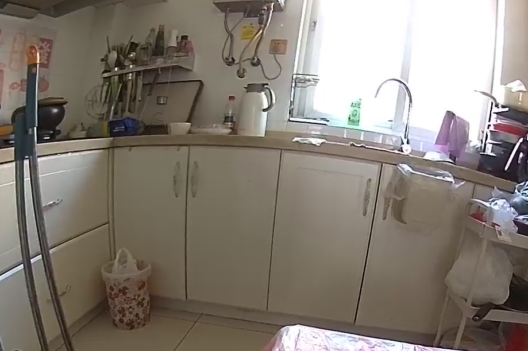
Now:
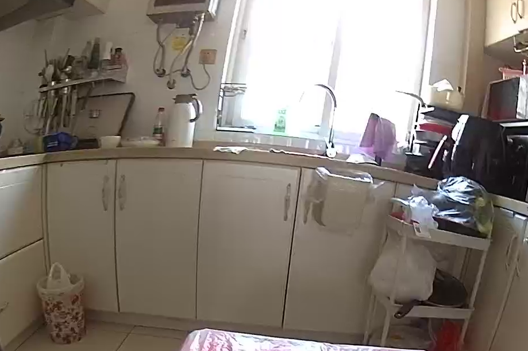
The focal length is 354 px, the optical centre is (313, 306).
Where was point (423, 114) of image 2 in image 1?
[496, 114]
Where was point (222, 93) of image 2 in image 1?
[294, 84]
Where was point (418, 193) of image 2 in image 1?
[499, 196]
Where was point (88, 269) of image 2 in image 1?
[155, 256]
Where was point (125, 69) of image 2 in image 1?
[192, 57]
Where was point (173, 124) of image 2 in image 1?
[244, 113]
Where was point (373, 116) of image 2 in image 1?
[448, 113]
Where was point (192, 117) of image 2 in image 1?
[264, 106]
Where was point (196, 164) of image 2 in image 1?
[274, 154]
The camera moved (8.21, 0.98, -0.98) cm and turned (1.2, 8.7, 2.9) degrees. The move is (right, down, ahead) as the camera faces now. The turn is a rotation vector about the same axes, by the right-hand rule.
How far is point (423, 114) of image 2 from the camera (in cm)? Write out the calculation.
In image 1: (496, 114)
Lens distortion: too large to triangulate
Depth by eye ≈ 154.4 cm
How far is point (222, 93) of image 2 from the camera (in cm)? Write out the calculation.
In image 1: (294, 84)
Lens distortion: too large to triangulate
Depth by eye ≈ 157.9 cm
